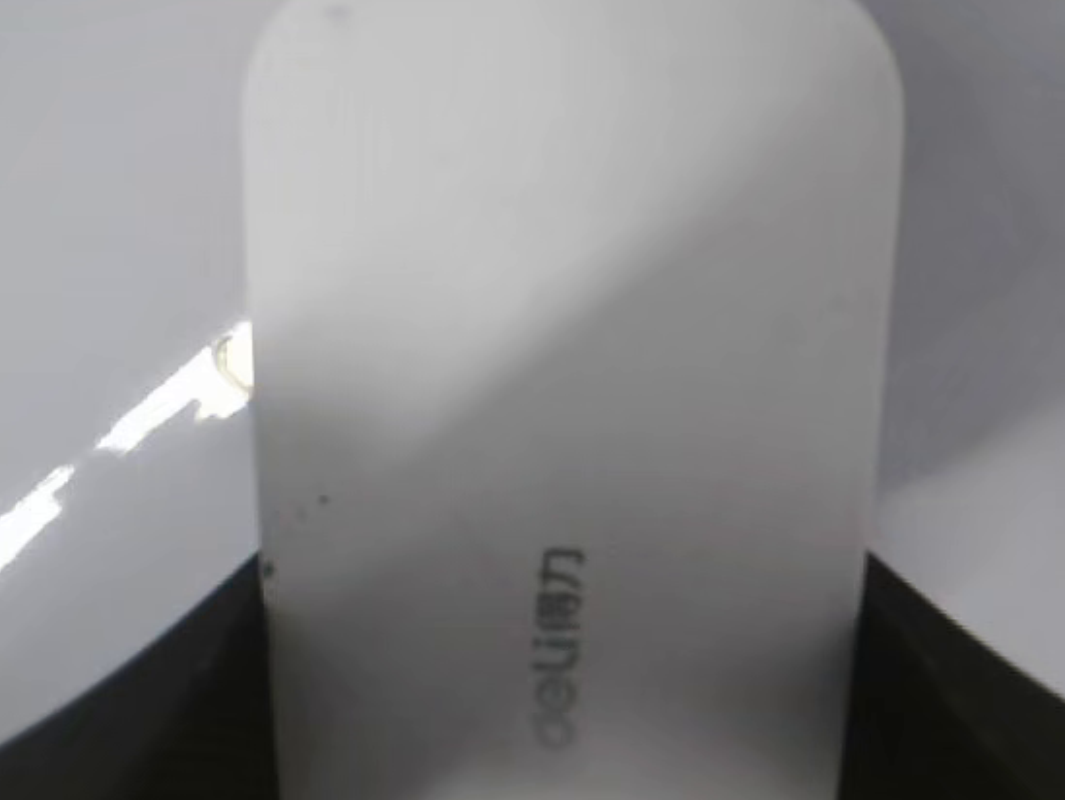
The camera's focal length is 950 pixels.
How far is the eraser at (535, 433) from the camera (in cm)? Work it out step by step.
Physical size: about 6.1 cm
Edge pixels: (257, 433), (877, 433)
Apparent size = 877 - 257 = 620 px
Distance from the camera = focal length * physical size / apparent size = 950 * 6.1 / 620 = 9.3 cm
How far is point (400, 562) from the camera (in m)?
0.094
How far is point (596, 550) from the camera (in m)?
0.094
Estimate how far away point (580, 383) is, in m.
0.090
